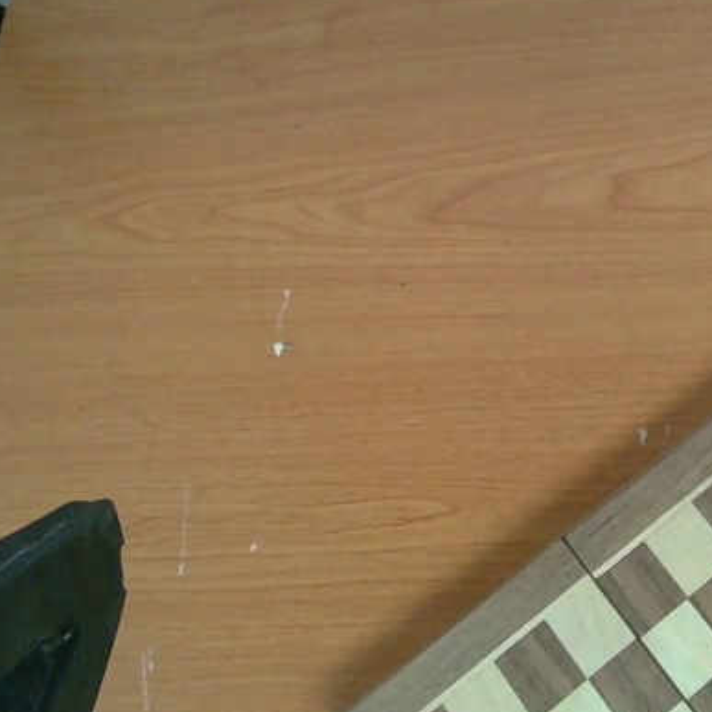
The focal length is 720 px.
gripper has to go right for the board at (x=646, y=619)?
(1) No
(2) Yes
2
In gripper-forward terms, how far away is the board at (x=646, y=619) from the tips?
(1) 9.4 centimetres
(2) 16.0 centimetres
2
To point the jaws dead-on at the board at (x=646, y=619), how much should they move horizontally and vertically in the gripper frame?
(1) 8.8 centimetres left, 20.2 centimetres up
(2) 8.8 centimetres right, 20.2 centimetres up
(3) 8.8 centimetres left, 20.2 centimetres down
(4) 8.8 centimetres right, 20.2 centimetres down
4
